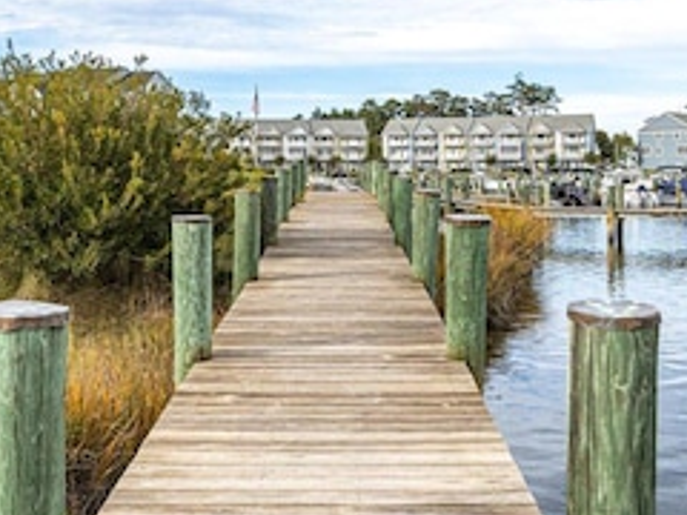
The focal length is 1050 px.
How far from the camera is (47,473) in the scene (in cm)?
356

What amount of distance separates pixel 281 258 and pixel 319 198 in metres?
14.4

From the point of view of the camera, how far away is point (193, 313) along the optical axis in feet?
25.1

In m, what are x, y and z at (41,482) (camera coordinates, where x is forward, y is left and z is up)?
(3.53, 1.01, -0.75)

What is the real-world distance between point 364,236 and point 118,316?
545 centimetres

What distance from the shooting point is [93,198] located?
12012 mm

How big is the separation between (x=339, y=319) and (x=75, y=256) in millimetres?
4205

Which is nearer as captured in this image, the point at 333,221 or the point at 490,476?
the point at 490,476

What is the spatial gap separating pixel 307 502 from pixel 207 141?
9875 mm

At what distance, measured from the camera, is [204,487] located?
4974 millimetres

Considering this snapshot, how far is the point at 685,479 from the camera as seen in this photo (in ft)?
33.6

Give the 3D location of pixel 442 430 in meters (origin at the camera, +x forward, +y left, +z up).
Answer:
(5.98, -0.56, -0.97)

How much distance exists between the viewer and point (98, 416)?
7228 mm

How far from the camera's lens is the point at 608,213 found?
113 feet

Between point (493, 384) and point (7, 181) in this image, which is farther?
point (493, 384)

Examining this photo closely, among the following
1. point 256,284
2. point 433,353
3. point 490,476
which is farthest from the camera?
point 256,284

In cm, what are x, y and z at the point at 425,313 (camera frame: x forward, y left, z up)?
(965, -75, -51)

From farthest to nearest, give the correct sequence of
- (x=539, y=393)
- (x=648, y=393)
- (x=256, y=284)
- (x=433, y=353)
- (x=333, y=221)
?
(x=333, y=221), (x=539, y=393), (x=256, y=284), (x=433, y=353), (x=648, y=393)

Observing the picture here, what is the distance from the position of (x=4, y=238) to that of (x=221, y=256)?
3.17 meters

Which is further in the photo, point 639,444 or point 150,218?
point 150,218

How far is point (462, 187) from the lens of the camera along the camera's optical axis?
48426 millimetres

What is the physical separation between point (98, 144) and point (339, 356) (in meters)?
5.57

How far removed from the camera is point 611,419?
134 inches
